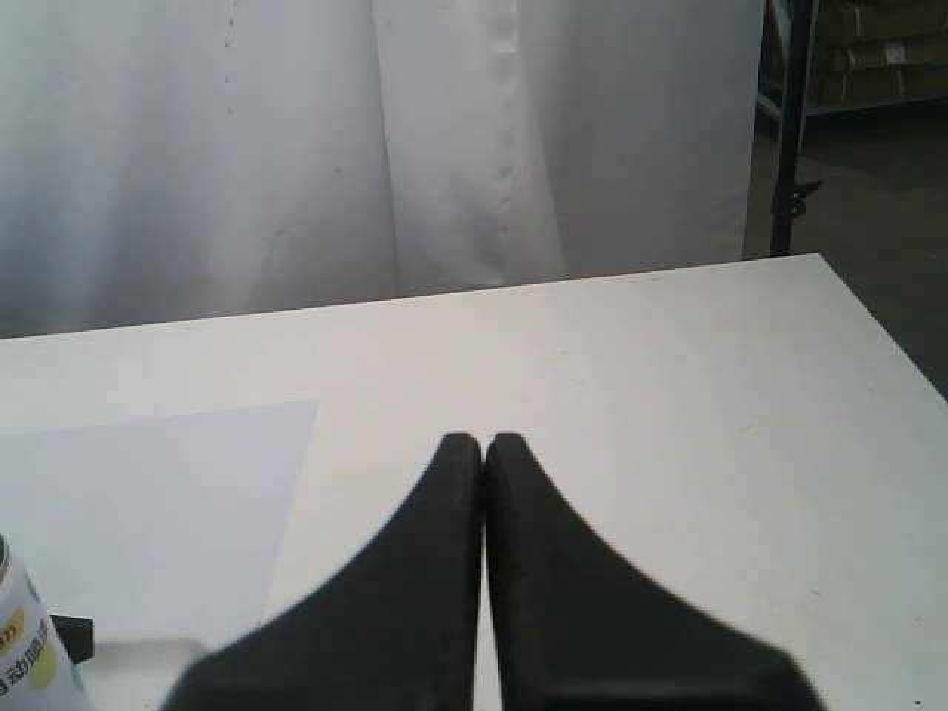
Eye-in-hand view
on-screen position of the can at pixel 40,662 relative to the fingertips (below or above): below
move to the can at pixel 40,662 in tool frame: left: 16.3 centimeters, down: 14.2 centimeters, forward: 11.6 centimeters
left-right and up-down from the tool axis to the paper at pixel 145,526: left: 20.1 centimeters, down: 20.3 centimeters
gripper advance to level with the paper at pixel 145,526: 28.7 centimeters
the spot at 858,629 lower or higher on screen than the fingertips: lower
